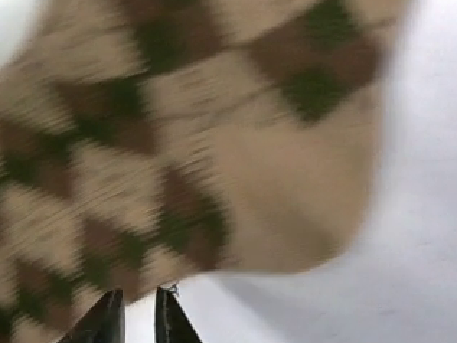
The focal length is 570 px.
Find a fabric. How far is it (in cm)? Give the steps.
Location: (178, 130)
Edges: (27, 43), (334, 253)
Apparent size = sqrt((334 - 27)^2 + (253 - 43)^2) = 372 px
Actual size ≈ 10.1 cm
Distance = focal length * actual size / apparent size = 570 * 10.1 / 372 = 15.5 cm
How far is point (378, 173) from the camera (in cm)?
15.2
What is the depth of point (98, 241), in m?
0.171
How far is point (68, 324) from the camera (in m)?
0.186
